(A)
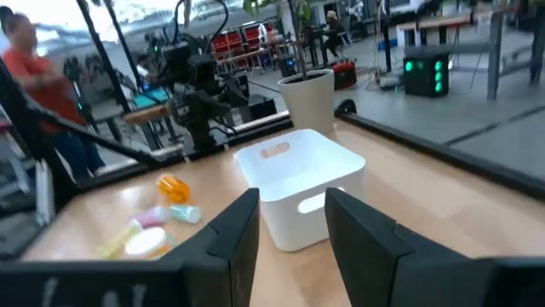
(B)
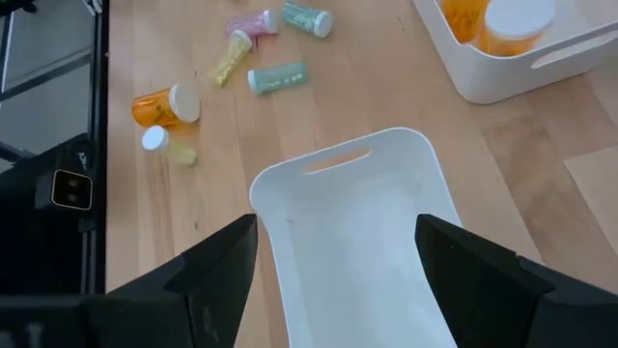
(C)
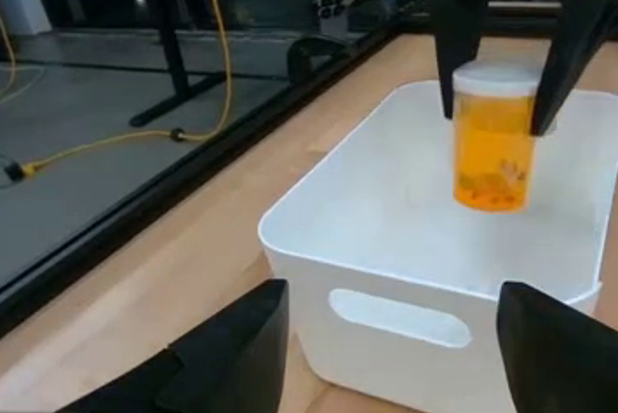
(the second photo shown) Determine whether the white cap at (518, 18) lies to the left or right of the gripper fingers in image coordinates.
right
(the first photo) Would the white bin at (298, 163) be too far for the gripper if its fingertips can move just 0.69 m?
nope
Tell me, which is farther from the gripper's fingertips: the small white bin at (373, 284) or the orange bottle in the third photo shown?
orange bottle
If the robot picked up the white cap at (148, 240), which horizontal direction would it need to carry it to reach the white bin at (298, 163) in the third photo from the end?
right
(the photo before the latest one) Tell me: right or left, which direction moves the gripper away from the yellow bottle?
left
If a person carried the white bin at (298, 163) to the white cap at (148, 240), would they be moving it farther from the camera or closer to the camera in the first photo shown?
closer
